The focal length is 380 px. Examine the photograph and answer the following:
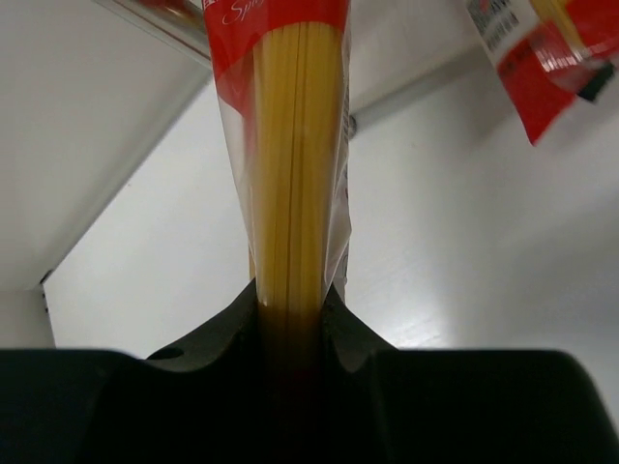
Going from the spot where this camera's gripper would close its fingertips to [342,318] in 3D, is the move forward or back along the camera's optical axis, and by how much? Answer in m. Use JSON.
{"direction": "back", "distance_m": 0.053}

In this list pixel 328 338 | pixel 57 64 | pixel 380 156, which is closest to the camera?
pixel 328 338

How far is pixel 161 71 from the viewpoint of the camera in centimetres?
45.4

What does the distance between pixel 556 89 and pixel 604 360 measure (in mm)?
168

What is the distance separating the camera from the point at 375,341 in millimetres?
78

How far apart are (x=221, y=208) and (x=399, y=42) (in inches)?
10.20

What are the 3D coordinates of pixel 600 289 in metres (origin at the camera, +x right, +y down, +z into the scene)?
(0.183, 0.034, 0.236)

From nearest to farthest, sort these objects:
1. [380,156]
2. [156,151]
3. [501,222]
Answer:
1. [501,222]
2. [380,156]
3. [156,151]

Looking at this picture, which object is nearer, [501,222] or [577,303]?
[577,303]

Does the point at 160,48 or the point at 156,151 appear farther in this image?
the point at 156,151

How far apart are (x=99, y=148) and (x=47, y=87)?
4.35 inches

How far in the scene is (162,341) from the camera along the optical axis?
1.536ft

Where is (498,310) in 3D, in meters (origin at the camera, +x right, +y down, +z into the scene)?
(0.134, 0.053, 0.267)

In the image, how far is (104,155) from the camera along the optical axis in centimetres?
52.2

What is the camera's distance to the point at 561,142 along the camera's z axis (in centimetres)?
25.5

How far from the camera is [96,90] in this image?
17.14 inches

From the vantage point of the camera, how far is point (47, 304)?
656 millimetres

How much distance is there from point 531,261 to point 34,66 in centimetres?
48.7

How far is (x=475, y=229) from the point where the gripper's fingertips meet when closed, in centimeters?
18.5

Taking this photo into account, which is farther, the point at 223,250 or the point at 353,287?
the point at 223,250

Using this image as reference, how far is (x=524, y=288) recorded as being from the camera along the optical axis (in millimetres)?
259

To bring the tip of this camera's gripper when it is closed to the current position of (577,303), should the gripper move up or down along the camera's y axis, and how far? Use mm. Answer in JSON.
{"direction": "down", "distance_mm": 27}

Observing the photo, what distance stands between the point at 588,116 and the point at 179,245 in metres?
0.42

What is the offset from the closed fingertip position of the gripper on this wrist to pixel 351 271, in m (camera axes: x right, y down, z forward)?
(0.043, 0.015, 0.185)

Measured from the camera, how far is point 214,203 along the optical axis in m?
0.44

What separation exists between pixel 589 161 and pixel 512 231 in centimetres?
6.4

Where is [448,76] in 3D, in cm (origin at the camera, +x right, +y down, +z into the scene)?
(11.1, -12.7, 30.1)
